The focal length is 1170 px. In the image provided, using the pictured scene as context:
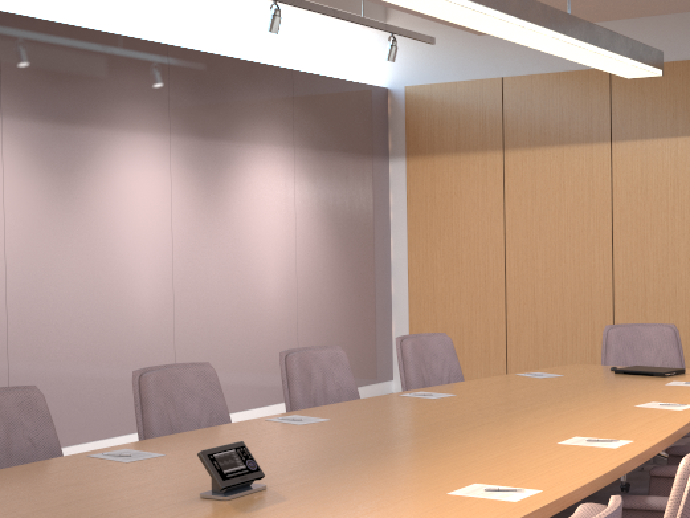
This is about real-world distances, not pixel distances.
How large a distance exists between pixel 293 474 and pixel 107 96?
5436 millimetres

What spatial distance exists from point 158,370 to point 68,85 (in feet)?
12.0

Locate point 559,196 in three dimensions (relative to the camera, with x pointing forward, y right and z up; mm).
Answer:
(10672, 1970, 573)

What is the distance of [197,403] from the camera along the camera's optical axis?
17.7ft

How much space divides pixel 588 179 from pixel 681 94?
1125 millimetres

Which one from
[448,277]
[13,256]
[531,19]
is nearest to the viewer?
[531,19]

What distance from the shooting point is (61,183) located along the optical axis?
8294 mm

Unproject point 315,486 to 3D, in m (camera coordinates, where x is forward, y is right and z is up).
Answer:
(3.57, -0.09, -0.69)

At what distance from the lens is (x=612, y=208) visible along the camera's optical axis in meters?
10.4

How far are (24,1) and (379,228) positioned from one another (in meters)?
4.28

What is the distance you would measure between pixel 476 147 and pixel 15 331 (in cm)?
492

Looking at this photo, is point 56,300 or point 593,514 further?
point 56,300

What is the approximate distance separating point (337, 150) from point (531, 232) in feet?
6.45

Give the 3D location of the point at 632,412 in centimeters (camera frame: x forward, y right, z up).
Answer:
(489, 122, -65)

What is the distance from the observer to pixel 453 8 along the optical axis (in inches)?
180

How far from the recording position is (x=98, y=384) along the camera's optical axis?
855 cm

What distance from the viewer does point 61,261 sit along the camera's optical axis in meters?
8.29

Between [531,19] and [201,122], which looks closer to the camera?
[531,19]

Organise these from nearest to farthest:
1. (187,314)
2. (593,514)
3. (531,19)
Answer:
(593,514)
(531,19)
(187,314)

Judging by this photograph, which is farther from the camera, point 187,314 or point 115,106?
point 187,314

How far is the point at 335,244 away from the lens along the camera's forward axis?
1095 centimetres

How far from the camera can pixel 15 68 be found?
799 cm

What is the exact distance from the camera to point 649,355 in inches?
285
